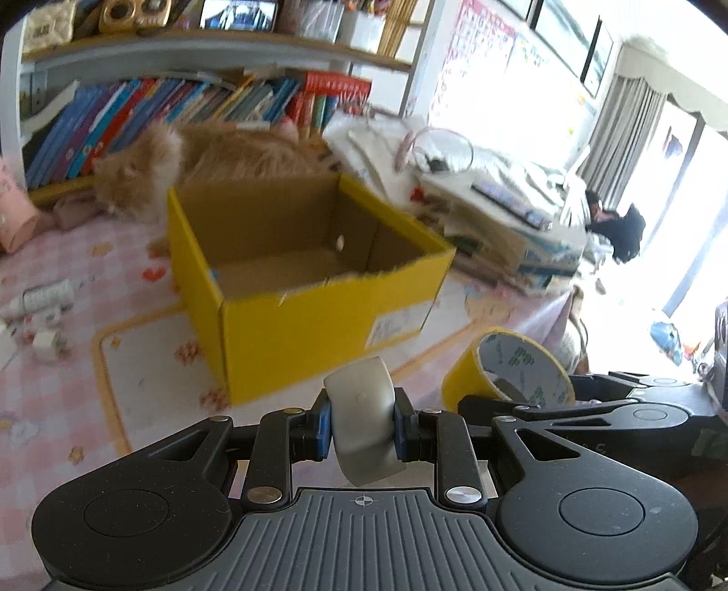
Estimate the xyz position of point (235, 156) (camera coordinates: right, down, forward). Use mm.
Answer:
(-199, -240, 455)

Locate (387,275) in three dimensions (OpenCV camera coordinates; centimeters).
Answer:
(1.8, -3.2, 28.3)

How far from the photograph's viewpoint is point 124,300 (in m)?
0.328

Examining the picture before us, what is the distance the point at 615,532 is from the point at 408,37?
3.549 feet

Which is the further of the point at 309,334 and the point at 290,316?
the point at 309,334

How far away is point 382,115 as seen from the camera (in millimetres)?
824

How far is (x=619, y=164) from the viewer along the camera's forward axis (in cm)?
249.8

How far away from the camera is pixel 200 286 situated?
23.5 cm

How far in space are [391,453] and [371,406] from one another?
2.0 centimetres

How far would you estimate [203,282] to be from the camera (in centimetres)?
22.1

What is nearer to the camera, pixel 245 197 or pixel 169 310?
pixel 169 310

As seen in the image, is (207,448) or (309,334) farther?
(309,334)

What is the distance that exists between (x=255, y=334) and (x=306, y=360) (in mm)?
72

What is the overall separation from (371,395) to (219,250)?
0.354 metres

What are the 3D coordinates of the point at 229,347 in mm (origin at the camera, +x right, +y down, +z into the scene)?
(-95, 24, 223)

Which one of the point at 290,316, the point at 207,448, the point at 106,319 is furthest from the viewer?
the point at 106,319

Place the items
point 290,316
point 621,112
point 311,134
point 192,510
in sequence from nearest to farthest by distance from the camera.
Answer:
point 192,510 → point 290,316 → point 311,134 → point 621,112

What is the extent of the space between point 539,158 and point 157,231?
8.110 feet

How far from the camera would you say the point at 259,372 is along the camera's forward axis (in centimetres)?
26.2

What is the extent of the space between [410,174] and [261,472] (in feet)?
2.289

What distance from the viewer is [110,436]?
0.695 ft

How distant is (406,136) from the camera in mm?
715

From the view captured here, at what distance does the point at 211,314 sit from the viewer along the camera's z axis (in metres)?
0.222
